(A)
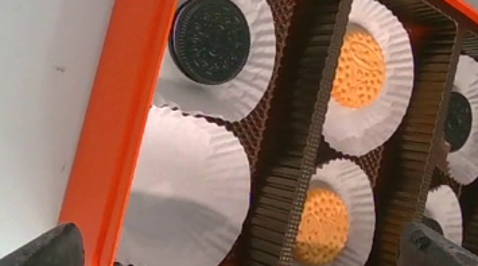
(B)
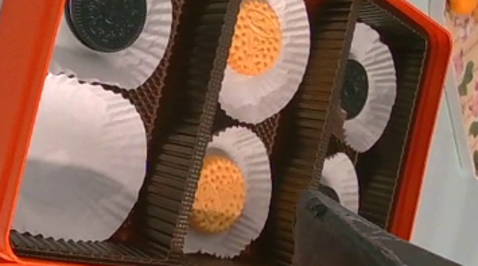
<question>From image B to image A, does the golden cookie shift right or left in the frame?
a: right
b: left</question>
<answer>a</answer>
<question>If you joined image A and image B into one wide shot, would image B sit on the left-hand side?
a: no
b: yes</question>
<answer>a</answer>
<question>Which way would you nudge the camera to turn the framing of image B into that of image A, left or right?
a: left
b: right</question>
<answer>a</answer>
